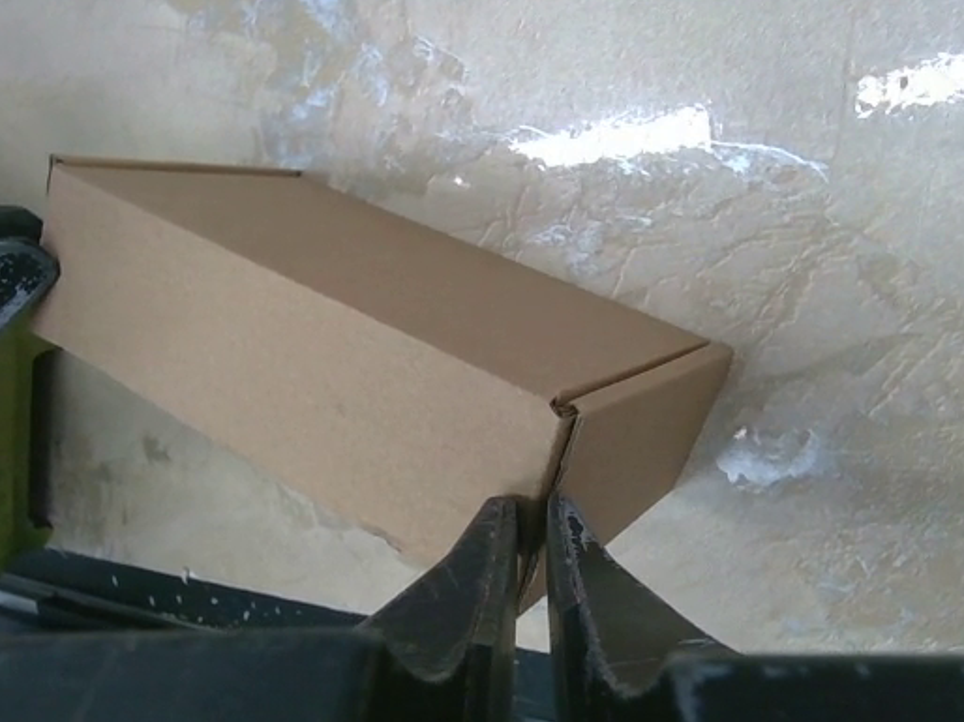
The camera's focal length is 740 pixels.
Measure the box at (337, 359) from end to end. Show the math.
Real size ≈ 19.3 cm
Edge pixels: (44, 239), (664, 493)
Size in pixels = √((664 − 44)² + (493 − 239)²) = 670 px
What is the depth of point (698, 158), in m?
0.20
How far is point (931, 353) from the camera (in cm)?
18.6
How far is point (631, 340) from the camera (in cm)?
18.7
